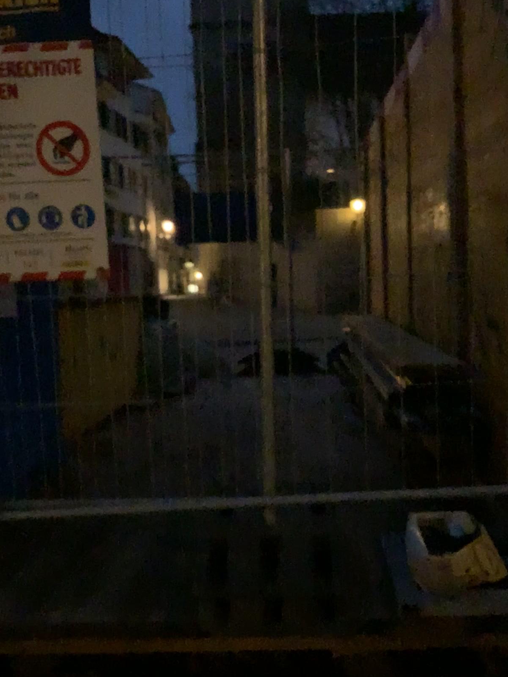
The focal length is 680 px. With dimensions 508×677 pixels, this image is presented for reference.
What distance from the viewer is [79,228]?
185cm

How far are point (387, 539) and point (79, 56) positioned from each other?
166cm

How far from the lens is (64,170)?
1822 millimetres

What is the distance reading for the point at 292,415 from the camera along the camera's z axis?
416 cm

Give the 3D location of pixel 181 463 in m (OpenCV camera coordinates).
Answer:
(-0.36, 0.62, 3.36)

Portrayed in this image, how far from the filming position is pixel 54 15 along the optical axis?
1.78 m

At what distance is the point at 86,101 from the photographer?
1808 millimetres

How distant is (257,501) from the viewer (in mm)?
1901

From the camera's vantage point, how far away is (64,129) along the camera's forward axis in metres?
1.81

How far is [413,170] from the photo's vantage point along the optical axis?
4123 mm

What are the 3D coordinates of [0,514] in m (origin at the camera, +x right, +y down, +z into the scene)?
(-0.70, 0.48, 1.88)

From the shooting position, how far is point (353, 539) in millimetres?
2306

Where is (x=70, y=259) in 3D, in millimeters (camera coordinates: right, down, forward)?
(-501, -214, 1863)

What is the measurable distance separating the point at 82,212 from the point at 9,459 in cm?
100

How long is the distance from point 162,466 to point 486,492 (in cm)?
188
